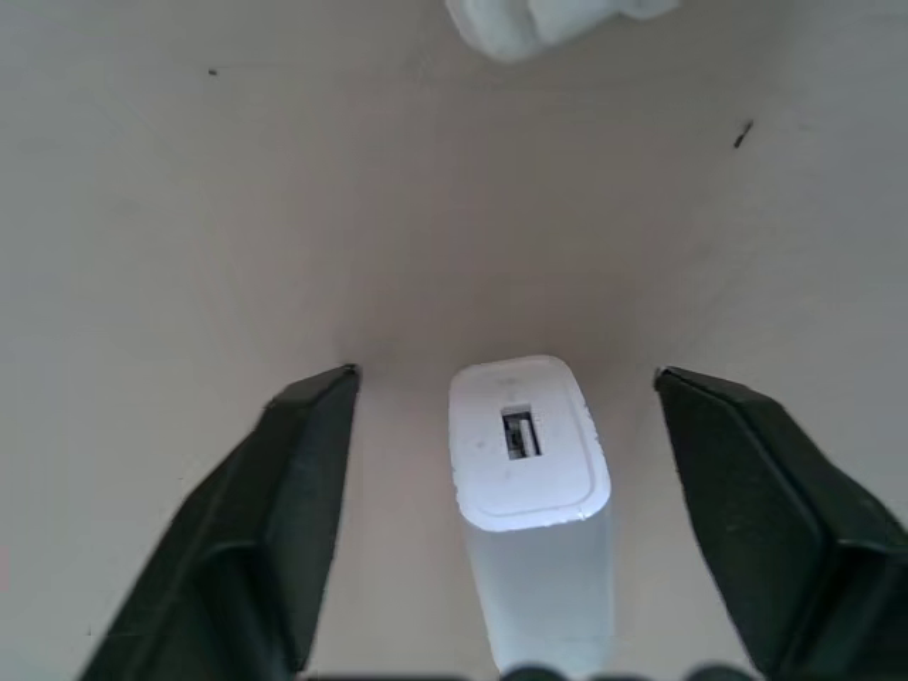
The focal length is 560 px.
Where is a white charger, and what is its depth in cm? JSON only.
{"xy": [528, 460], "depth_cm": 8.9}
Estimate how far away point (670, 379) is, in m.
0.100
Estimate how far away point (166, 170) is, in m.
0.085
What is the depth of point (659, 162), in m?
0.088
